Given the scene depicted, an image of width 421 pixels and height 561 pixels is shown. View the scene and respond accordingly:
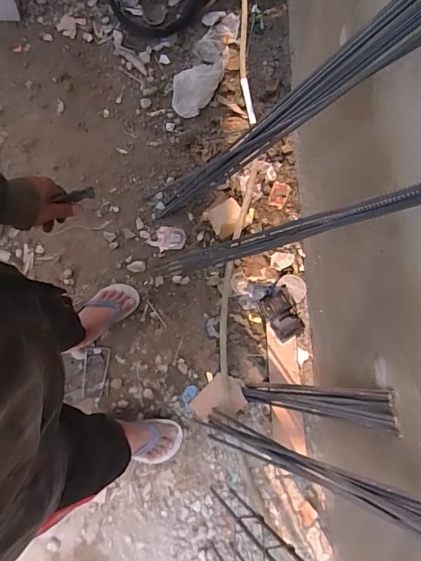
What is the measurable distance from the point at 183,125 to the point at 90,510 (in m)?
1.249

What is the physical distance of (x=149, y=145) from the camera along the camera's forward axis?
1.492 m

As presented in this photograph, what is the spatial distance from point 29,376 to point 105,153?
1.254 metres

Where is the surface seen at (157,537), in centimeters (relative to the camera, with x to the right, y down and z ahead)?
(-14.4, 69.2, 129.9)

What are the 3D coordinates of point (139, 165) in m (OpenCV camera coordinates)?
(-0.259, -0.427, 1.488)

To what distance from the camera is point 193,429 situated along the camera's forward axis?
1.350 metres

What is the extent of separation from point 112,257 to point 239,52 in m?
0.942

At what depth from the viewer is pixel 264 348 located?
1.397 meters

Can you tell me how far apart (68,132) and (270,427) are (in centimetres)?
120.9

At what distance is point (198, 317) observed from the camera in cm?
140.0

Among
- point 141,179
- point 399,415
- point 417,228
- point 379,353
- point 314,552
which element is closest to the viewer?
point 417,228

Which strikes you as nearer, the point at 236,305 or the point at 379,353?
the point at 379,353

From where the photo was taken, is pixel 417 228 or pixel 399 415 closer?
pixel 417 228

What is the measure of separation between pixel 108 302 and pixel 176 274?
0.230 meters

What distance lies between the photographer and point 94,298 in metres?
1.344

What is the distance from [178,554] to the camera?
129.5 centimetres

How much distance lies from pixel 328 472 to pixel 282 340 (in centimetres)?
57.1

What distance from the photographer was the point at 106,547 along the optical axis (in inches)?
51.02

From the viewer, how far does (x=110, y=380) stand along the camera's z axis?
136.2 cm

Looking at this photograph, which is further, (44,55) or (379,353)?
(44,55)

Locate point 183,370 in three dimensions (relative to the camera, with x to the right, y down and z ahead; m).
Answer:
(-0.083, 0.268, 1.380)

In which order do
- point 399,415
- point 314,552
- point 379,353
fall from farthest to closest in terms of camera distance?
1. point 314,552
2. point 379,353
3. point 399,415

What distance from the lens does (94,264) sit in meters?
1.406
